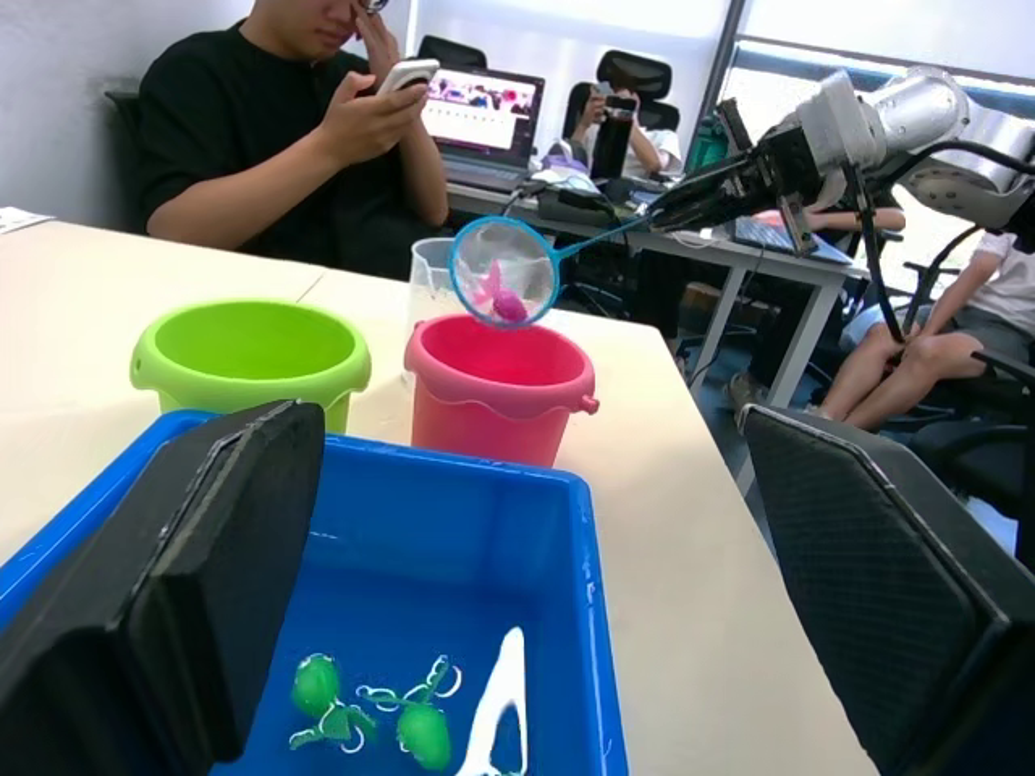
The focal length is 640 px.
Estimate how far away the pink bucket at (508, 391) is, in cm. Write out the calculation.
Actual size ≈ 10.8 cm
Endpoints: (417, 376), (597, 406)
Size in pixels = √((597 − 417)² + (406 − 376)²) = 182 px
Depth = focal length × actual size ÷ size in pixels = 640 × 10.8 ÷ 182 = 38.0 cm
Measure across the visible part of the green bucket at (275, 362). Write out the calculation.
Actual size ≈ 11.8 cm
Endpoints: (137, 346), (369, 374)
Size in pixels = √((369 − 137)² + (374 − 346)²) = 234 px
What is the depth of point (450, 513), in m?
0.301
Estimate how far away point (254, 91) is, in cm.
101.7
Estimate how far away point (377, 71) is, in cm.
94.2
